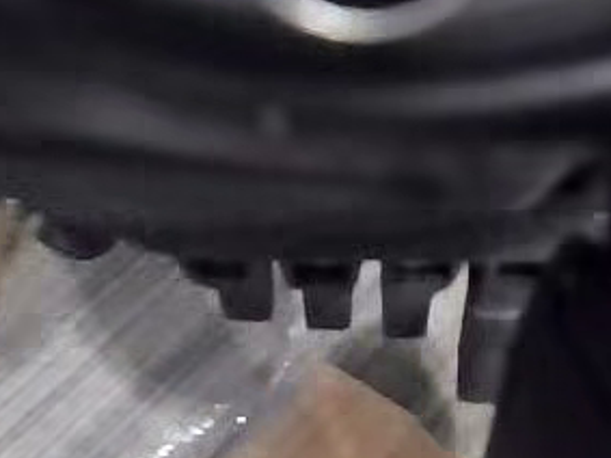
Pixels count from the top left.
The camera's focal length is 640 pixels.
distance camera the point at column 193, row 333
Around 631 mm.
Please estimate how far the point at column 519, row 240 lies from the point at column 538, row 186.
Around 16 mm, point to point.
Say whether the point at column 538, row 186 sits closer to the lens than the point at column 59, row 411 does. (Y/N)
Y
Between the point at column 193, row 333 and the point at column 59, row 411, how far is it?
Around 136 mm.
